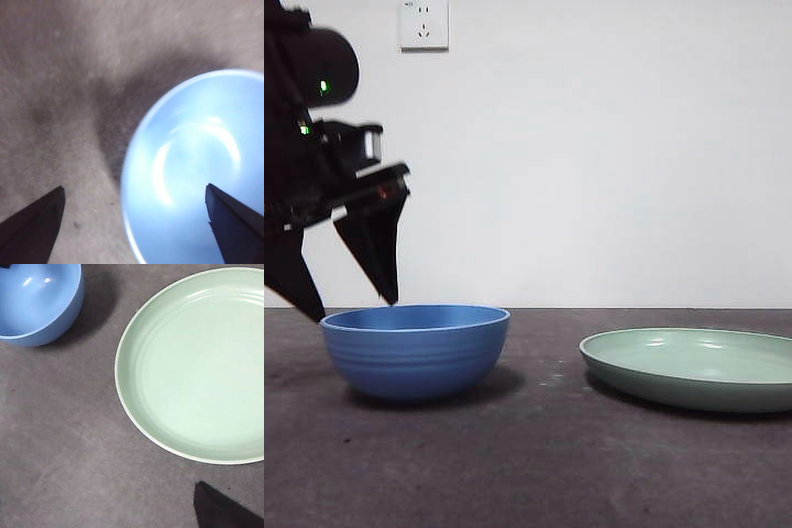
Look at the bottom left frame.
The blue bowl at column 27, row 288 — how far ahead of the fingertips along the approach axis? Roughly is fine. To be level with the blue bowl at column 27, row 288, the gripper must still advance 15 in.
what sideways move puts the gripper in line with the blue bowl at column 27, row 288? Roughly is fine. Lining my fingers up with the blue bowl at column 27, row 288 takes a sideways move of 3 in to the left.
